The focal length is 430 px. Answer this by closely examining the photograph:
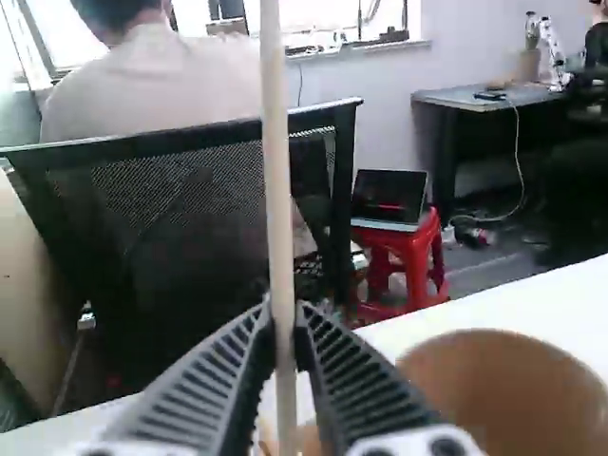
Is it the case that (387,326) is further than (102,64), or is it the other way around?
(102,64)

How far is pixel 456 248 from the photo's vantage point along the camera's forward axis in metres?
2.19

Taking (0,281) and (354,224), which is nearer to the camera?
(0,281)

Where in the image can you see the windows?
(323, 14)

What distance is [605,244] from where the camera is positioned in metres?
1.95

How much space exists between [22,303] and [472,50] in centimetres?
257.0

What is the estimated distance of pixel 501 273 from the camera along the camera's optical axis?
6.439ft

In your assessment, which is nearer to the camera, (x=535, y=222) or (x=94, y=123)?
(x=94, y=123)

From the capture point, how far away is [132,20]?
0.82 m

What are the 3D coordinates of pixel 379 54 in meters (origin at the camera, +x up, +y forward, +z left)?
(0.997, 2.451, -0.432)

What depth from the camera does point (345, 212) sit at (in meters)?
0.76

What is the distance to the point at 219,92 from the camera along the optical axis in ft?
2.50

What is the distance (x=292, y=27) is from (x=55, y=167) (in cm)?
217.4

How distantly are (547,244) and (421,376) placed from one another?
224.8 centimetres

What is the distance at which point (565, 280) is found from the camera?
19.46 inches

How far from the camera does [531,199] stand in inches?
96.51

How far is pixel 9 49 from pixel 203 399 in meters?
2.34

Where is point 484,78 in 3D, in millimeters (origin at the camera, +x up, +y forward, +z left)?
(915, 2607, -1090)
